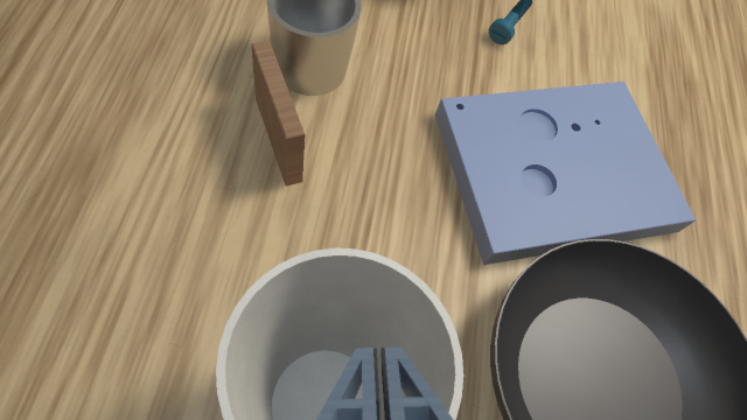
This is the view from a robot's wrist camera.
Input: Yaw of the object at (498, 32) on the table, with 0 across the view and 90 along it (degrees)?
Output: 55
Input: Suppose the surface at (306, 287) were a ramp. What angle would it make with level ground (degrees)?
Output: 83
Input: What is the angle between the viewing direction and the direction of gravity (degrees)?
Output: 28
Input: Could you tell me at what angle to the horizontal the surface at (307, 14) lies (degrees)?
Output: 86
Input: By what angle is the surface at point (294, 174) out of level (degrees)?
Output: 90
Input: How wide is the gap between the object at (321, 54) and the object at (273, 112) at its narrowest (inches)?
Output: 0.4
